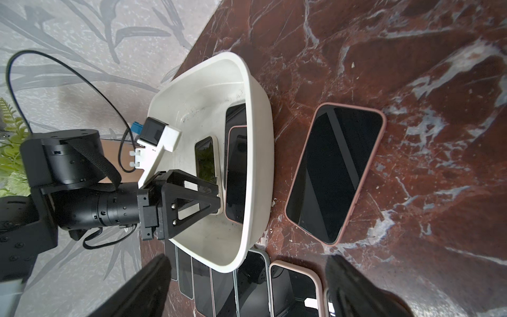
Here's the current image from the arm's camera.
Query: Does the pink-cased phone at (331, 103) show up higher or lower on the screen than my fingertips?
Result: higher
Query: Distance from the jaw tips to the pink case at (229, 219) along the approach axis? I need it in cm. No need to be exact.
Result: 17 centimeters
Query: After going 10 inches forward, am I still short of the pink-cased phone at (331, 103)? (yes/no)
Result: no
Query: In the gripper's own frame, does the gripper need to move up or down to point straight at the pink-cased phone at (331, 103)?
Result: up
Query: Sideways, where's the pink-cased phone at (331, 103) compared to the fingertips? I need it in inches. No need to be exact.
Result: 4 inches right
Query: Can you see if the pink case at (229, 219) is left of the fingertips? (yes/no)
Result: yes
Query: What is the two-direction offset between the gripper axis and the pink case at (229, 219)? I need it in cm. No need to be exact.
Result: 3 centimeters left, 14 centimeters down
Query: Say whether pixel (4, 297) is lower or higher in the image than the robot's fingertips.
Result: lower
